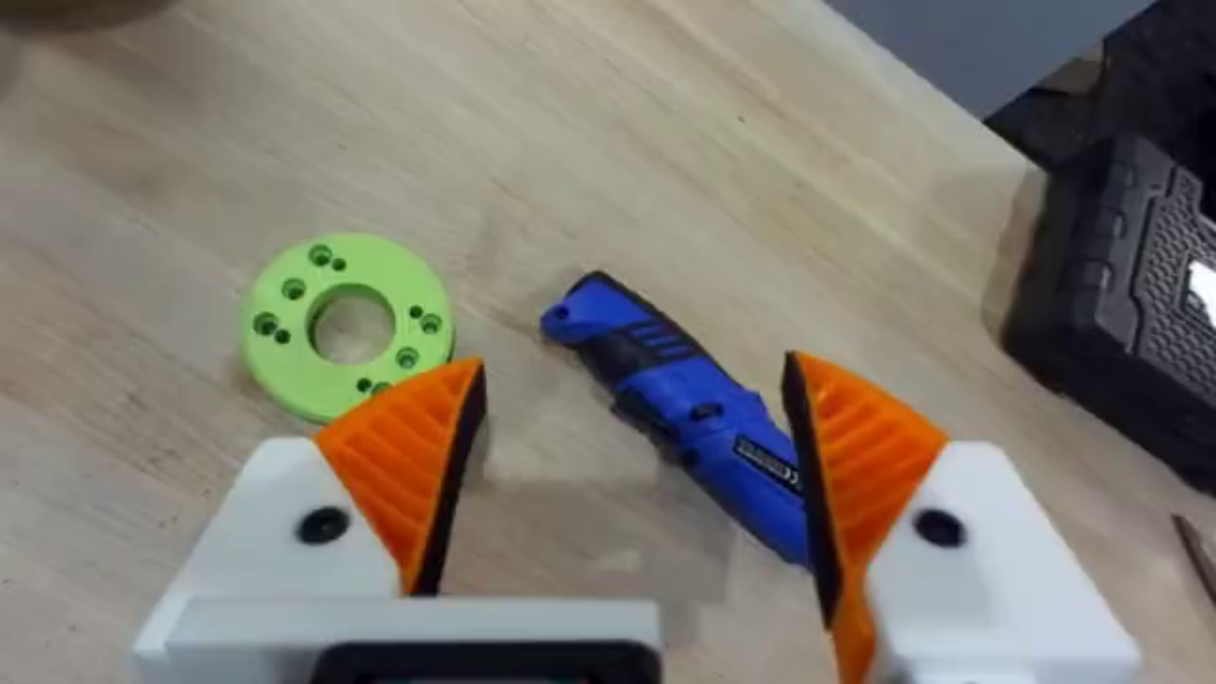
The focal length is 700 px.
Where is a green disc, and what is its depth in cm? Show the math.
Location: (339, 265)
Edge pixels: (250, 364), (431, 272)
Apparent span = √((431 - 250)² + (364 - 272)²) = 203 px
Actual span ≈ 8.6 cm
Distance = focal length × actual span / apparent span = 700 × 8.6 / 203 = 29.7 cm
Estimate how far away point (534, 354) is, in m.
0.355
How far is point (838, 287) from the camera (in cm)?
42.3
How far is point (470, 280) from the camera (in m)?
0.353
